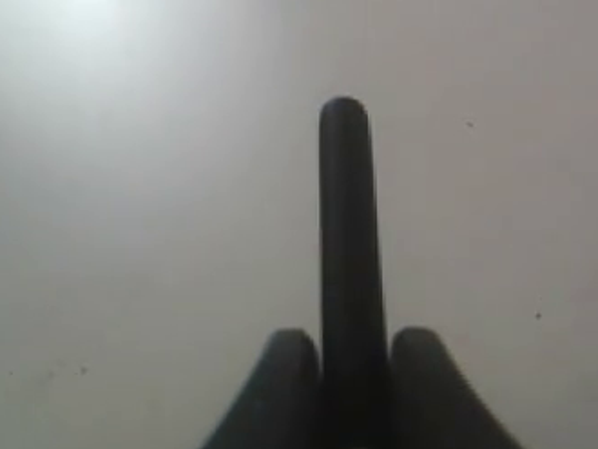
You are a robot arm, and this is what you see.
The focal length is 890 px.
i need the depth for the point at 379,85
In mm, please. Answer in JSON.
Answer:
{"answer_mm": 246}
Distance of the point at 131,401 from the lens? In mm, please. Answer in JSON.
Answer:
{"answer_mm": 212}
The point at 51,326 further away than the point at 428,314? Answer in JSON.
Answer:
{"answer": true}
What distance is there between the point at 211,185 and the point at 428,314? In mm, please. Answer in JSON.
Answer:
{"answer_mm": 77}
